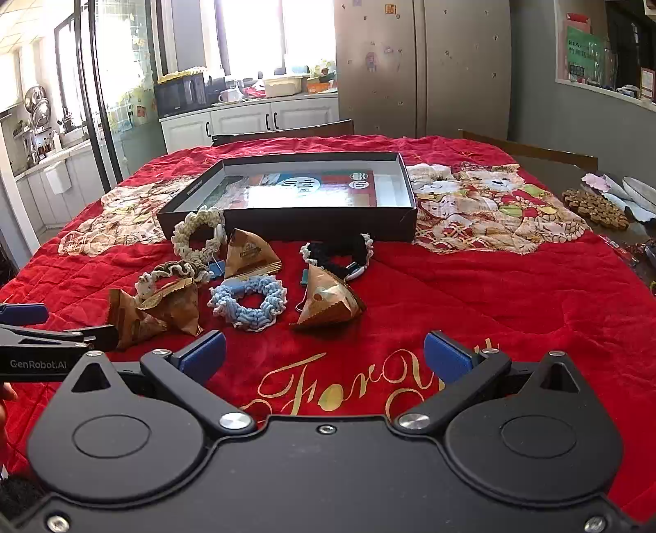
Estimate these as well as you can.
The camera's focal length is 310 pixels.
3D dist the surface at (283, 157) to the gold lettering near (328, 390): 42.2 centimetres
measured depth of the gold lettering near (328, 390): 18.4 centimetres
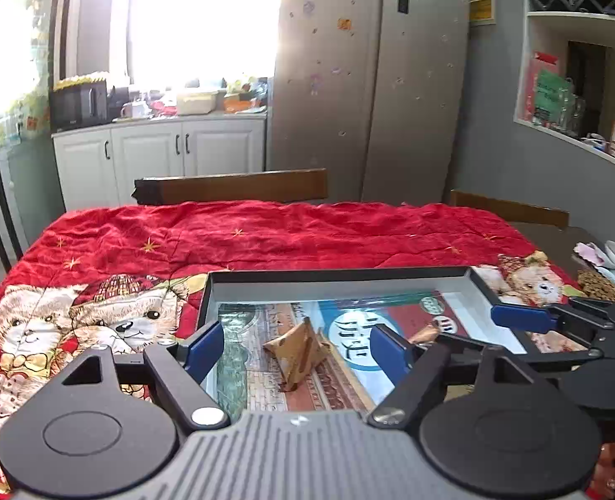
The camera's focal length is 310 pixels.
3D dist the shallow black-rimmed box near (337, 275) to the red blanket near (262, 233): 16.4 centimetres
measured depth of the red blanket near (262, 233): 45.7 centimetres
